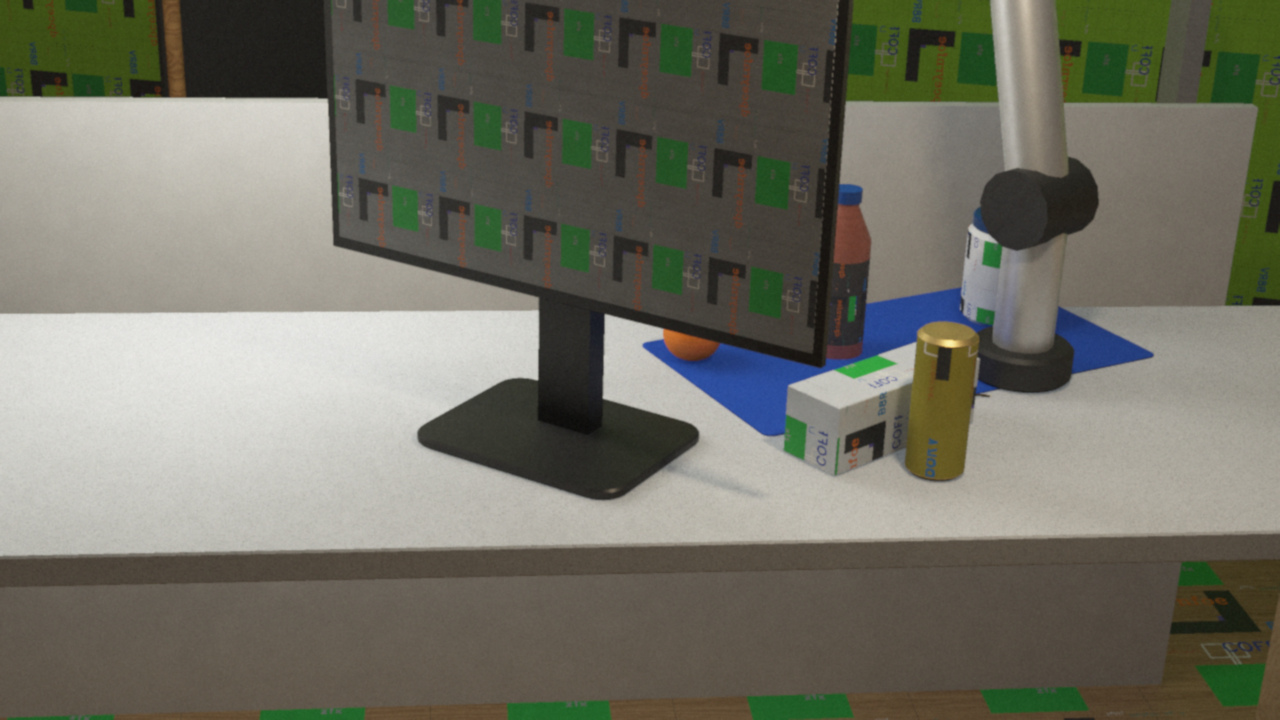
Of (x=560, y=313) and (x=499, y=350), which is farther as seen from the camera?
(x=499, y=350)

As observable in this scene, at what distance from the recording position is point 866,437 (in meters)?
1.57

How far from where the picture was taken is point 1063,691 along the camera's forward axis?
2.56 m

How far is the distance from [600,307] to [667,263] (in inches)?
3.36

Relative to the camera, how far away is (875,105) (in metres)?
2.21

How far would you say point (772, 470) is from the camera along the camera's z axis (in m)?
1.57

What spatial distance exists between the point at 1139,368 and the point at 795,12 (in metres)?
0.67

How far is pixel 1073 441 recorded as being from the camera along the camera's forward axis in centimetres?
164.8

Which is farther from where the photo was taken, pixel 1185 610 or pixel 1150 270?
pixel 1185 610

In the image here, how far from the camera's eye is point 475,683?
2477 millimetres

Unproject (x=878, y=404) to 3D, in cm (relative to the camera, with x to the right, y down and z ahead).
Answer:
(21.2, 3.9, 157.0)

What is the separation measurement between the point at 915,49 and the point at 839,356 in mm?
2332

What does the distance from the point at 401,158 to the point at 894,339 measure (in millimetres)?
574

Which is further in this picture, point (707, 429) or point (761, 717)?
point (761, 717)

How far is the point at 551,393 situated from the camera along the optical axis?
63.45 inches

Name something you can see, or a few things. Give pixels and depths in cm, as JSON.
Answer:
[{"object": "bottle", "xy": [849, 277], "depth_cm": 177.6}, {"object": "box", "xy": [853, 412], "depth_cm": 155.0}]

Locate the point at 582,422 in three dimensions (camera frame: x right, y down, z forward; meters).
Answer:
(-0.052, 0.057, 1.603)

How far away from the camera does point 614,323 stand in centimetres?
189.0
